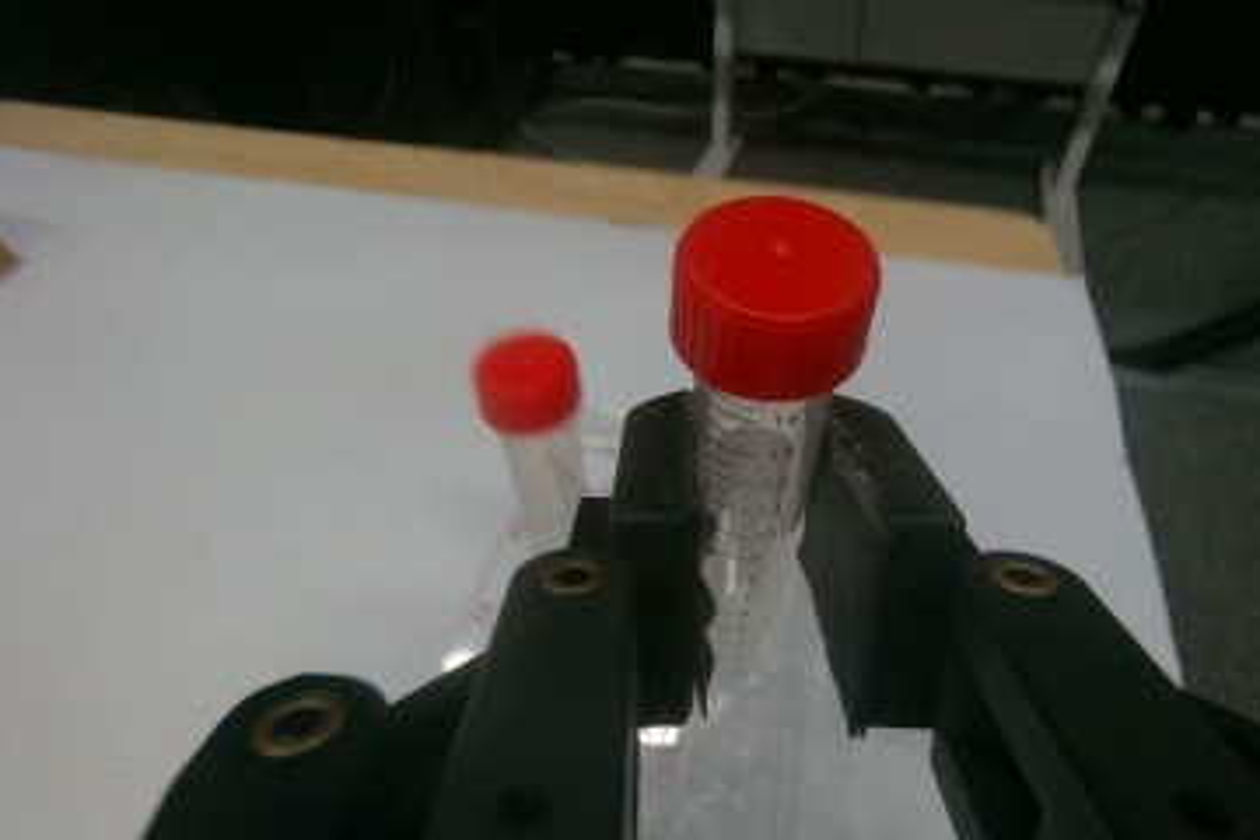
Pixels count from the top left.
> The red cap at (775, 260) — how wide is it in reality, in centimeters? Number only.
1.7
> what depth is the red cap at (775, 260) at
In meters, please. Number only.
0.062
